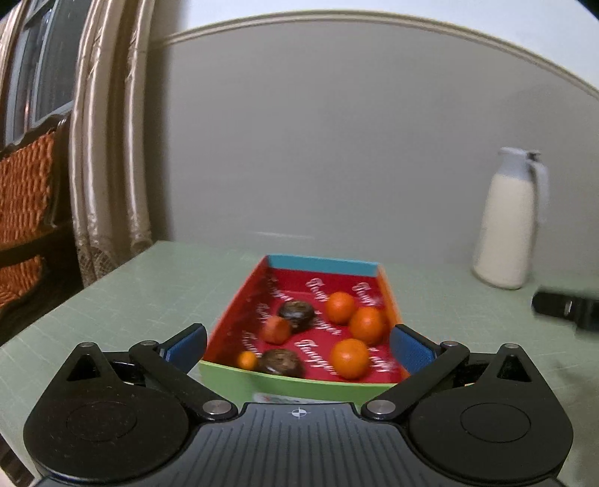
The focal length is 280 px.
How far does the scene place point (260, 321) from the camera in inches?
13.16

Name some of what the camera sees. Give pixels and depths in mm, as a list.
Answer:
- curtain (109, 150): 513 mm
- cardboard box (300, 388): 178 mm
- pale green table (112, 296): 362 mm
- cream jug (505, 221): 399 mm

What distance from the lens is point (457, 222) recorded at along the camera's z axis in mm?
536

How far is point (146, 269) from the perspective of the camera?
0.465 metres

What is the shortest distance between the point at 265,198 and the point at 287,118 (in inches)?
7.17

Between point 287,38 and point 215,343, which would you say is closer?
point 215,343

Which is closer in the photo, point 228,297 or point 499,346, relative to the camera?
point 499,346

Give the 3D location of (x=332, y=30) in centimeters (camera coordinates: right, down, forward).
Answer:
(7.1, -48.4, 44.6)

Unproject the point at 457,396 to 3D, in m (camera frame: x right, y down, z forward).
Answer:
(0.042, 0.036, 0.059)

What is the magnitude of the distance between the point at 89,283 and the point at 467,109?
97.2cm

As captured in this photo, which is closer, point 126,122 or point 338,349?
point 338,349

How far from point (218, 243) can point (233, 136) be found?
25.7cm

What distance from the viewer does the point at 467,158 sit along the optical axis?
1.598 feet

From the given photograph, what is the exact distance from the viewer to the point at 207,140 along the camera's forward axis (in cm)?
58.2

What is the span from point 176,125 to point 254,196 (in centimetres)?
27.5

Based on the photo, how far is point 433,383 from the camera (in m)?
0.068

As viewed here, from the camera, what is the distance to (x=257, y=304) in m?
0.346

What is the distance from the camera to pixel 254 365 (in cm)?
24.7
